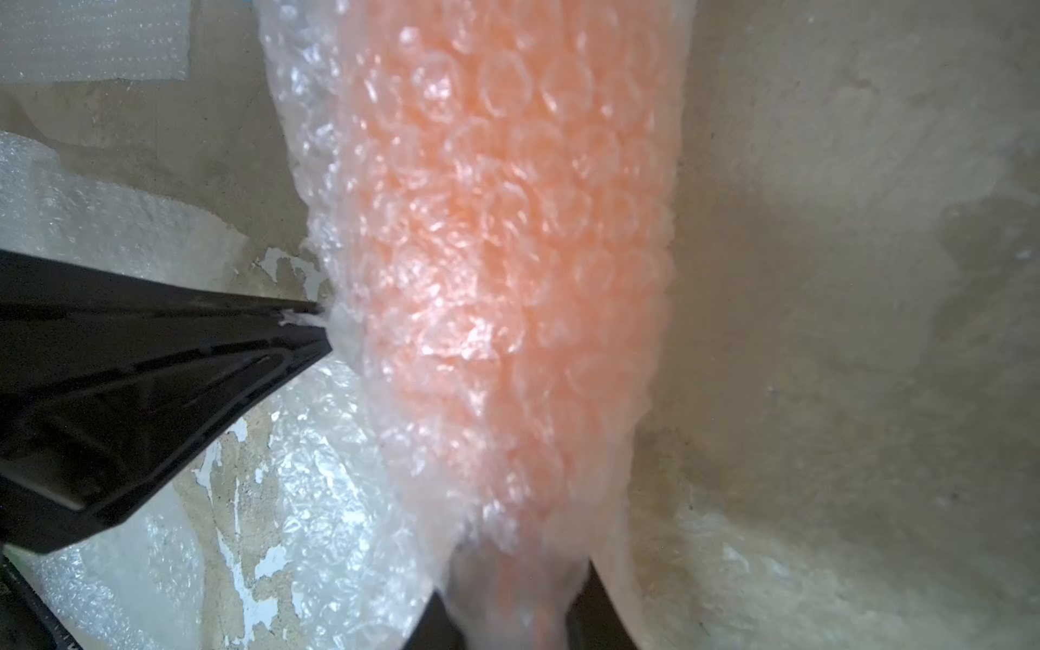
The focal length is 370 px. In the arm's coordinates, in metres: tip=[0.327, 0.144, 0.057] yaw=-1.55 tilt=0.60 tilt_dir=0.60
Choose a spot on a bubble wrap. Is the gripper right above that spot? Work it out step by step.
Bubble wrap: at (131, 41)
Where the gripper would land: (563, 470)
Error right in the image ≈ -0.292 m
Error up in the image ≈ 0.229 m
Image right, in the arm's axes = (cos(yaw), sin(yaw)) = (cos(-1.55), sin(-1.55)) = (0.021, -1.000)
Image up, in the arm's axes = (-sin(yaw), cos(yaw)) = (1.000, 0.021)
Move = error right × image right + error up × image up = -0.292 × (0.021, -1.000) + 0.229 × (1.000, 0.021) = (0.223, 0.297) m
New position = tip + move = (0.327, 0.144) + (0.223, 0.297) = (0.550, 0.441) m
Distance to move = √(0.223² + 0.297²) = 0.371 m
Lined up (within 0.02 m)? 0.371 ≥ 0.02, so no
